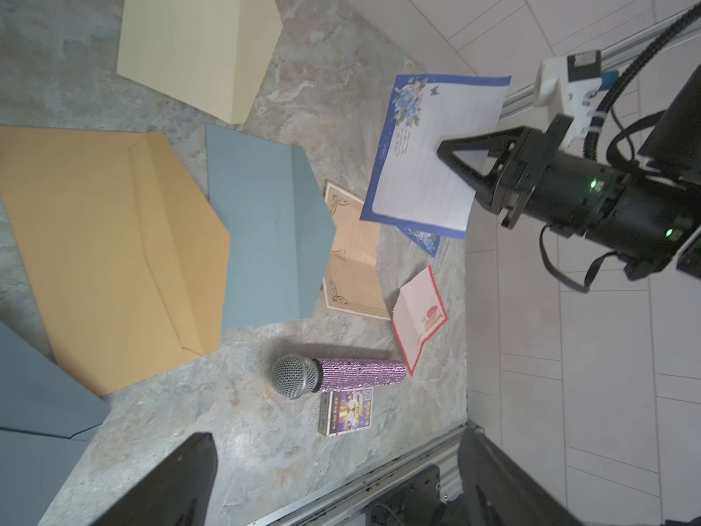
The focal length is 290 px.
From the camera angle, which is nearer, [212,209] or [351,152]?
[212,209]

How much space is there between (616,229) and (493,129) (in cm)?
13.7

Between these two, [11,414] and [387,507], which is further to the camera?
[387,507]

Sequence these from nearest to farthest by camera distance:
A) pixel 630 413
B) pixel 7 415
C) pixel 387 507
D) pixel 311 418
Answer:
pixel 7 415 → pixel 311 418 → pixel 387 507 → pixel 630 413

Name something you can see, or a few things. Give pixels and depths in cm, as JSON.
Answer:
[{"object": "cream envelope", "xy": [199, 59], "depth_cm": 32.4}, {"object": "microphone", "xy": [340, 375], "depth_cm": 37.9}, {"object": "letter paper", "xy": [426, 172], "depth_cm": 32.2}]

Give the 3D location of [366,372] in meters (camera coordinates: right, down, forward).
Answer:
(0.021, 0.147, 0.412)

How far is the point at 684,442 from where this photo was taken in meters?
0.492

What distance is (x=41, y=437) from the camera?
0.218 metres

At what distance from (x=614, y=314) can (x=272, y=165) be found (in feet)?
2.154

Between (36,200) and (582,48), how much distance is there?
83.3 centimetres

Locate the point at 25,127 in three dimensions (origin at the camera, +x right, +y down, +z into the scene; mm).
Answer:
(-261, -102, 228)

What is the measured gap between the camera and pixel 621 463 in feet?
1.779

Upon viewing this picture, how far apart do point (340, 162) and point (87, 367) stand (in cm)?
38.1

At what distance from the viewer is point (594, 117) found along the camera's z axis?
281mm

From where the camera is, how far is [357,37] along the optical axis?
504 millimetres

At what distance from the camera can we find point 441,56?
1.970 ft

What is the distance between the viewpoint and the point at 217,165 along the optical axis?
0.330 metres

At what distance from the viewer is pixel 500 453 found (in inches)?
3.08
